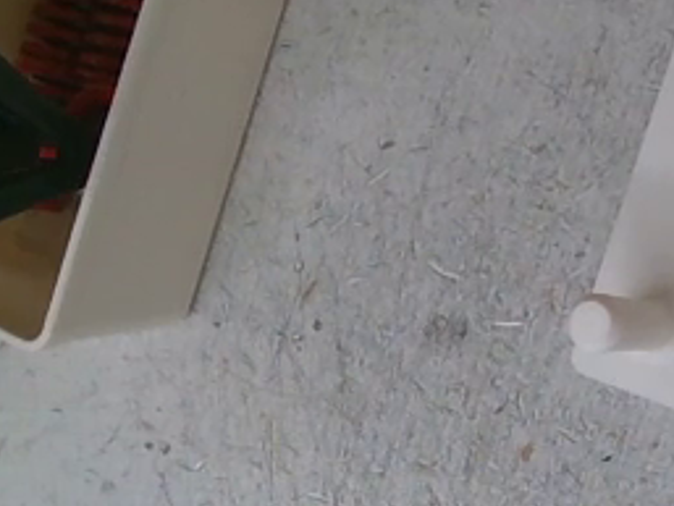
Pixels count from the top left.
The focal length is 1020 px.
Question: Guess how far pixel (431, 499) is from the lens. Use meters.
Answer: 0.329

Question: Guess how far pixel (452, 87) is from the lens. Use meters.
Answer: 0.334

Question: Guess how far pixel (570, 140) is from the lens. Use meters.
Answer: 0.313

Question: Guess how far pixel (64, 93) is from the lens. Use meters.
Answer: 0.384

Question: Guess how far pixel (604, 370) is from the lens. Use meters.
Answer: 0.289

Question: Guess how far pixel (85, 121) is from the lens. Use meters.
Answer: 0.348

